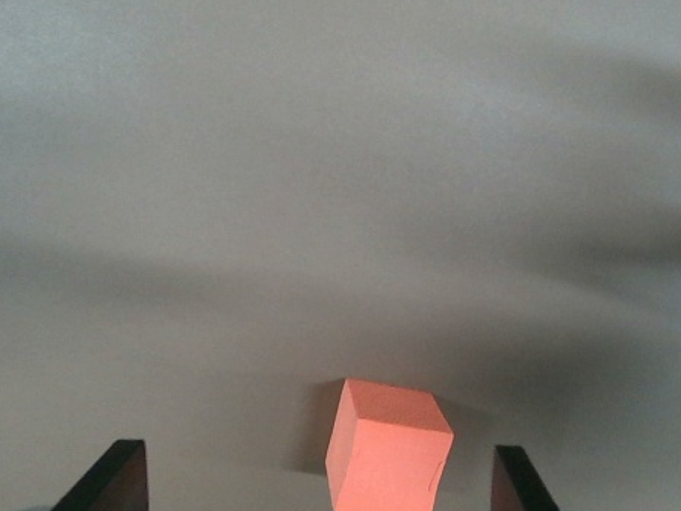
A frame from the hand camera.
How far is the orange block at (388,451) to point (545,238) in mm? Use a full sentence.
The actual distance between the orange block at (388,451) and point (545,238) is close to 169 millimeters.
What's the straight distance from point (162,424) over to point (345,73) in mm? Use a full sentence.
distance from point (162,424) to point (345,73) is roughly 250 millimeters
Along the viewing direction, how far away is the orange block at (388,451) in mm? Use a full sentence.
Measured from the camera, the orange block at (388,451) is 336 millimeters away.
What depth does the camera see point (478,371) at in mm? Use a full sentence.
From the lens, point (478,371) is about 393 millimeters away.
Need depth of point (345,73) from the camera. Report lengths in mm. Use a full sentence.
The estimated depth of point (345,73) from the camera is 348 millimeters.
How far back from the lens is point (347,253) in mm? Use a full sentence.
Relative to the camera, point (347,253) sits at a depth of 370 millimeters.
What's the distance from my viewpoint to point (545,238) in mm? Use a full sentence.
The depth at point (545,238) is 378 millimeters.
